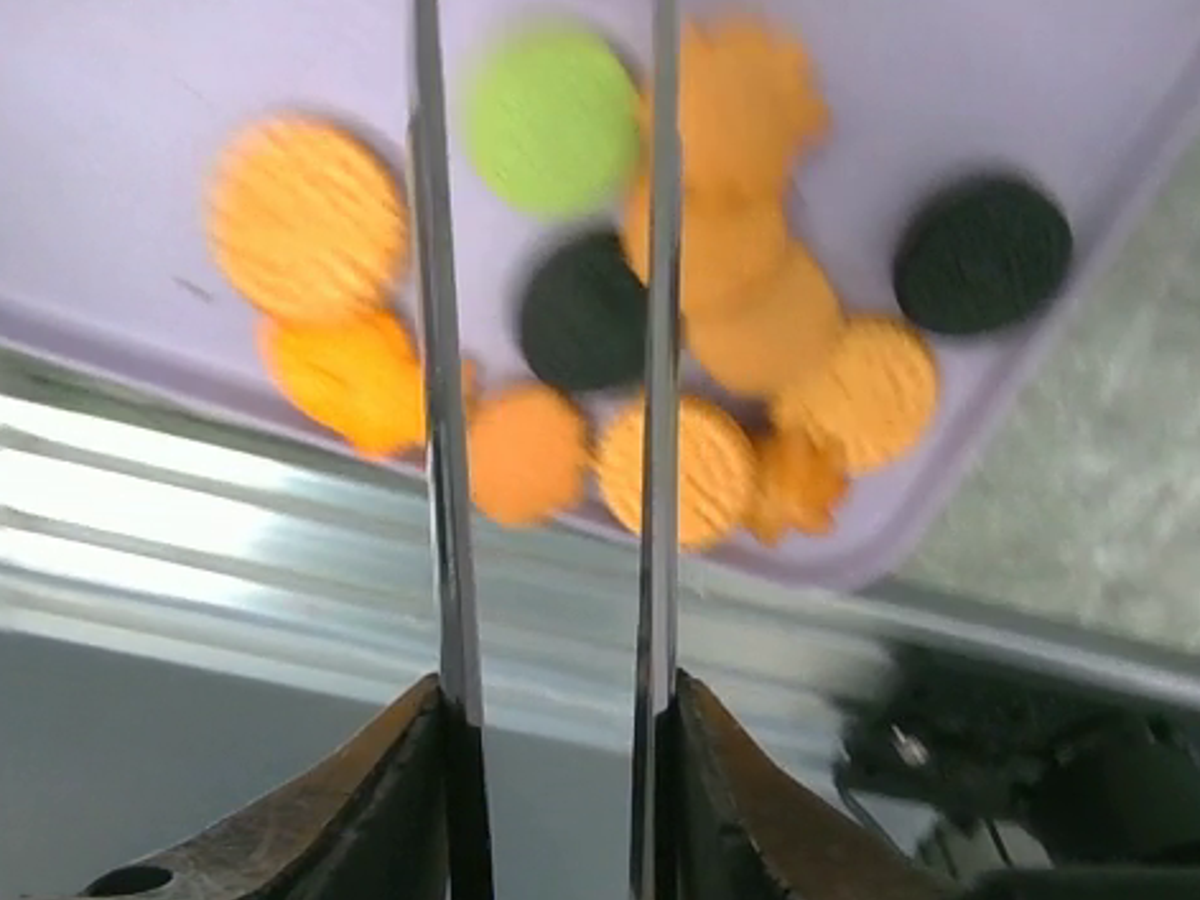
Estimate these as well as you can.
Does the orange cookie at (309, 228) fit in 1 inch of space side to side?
No.
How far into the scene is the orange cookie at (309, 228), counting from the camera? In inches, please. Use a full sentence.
The orange cookie at (309, 228) is at a depth of 9.7 inches.
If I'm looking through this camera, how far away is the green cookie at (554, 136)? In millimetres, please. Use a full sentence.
The green cookie at (554, 136) appears at a camera distance of 245 millimetres.
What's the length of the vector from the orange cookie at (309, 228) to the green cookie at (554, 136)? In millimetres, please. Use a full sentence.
The actual distance between the orange cookie at (309, 228) and the green cookie at (554, 136) is close to 64 millimetres.
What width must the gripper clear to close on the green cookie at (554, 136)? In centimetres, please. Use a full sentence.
In reality, the green cookie at (554, 136) is 4.2 centimetres wide.
